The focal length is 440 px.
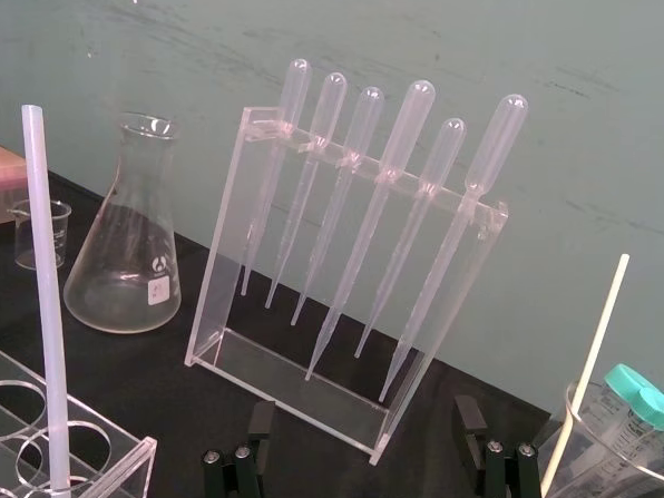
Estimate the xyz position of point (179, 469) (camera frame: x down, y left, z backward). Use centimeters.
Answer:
(12.6, 8.6, -24.5)

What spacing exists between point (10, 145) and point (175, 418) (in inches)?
36.11

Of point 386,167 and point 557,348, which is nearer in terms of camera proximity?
point 386,167

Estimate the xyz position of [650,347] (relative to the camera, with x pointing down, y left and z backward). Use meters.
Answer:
(0.136, -0.440, -0.590)

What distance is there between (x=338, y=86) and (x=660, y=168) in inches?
19.53

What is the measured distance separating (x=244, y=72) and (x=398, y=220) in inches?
13.05

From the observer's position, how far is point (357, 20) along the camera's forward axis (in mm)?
608

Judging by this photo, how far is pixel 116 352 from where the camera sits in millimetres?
307

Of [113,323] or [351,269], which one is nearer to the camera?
[351,269]

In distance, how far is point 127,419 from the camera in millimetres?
264

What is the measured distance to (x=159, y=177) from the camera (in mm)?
301

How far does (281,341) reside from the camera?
375 millimetres

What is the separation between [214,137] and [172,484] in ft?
1.982

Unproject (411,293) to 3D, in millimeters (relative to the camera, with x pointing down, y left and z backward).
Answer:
(68, -120, -659)

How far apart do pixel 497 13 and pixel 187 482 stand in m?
0.596

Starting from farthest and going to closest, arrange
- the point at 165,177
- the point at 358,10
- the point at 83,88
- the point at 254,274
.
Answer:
the point at 83,88 > the point at 358,10 > the point at 254,274 > the point at 165,177

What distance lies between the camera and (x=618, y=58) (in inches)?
20.30

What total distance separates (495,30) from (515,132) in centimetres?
41.5

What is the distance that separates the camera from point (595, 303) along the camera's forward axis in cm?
60.0

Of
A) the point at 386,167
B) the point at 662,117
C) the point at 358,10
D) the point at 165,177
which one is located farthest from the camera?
the point at 358,10

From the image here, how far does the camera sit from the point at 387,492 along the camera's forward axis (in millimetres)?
273

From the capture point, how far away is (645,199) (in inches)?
21.47

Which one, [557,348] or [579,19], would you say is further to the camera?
[557,348]
